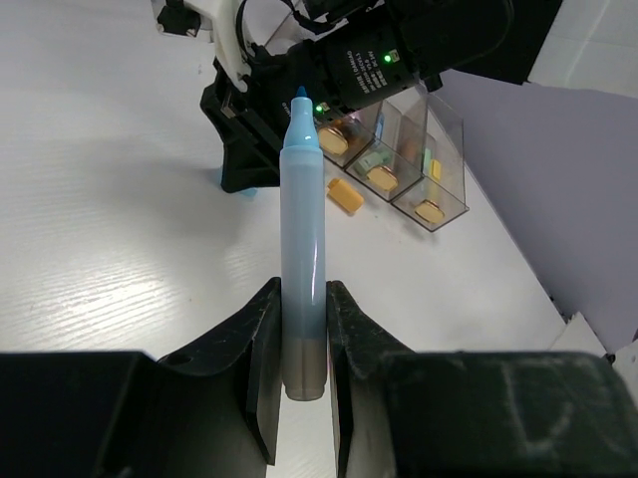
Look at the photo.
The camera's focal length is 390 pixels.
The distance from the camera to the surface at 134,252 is 303 millimeters.
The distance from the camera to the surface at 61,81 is 334 millimeters.
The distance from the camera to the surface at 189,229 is 339 millimeters.
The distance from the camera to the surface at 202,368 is 40 millimeters.
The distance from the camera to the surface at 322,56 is 251 millimeters.
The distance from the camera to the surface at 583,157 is 633 millimeters.
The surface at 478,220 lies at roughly 642 millimeters from the camera.
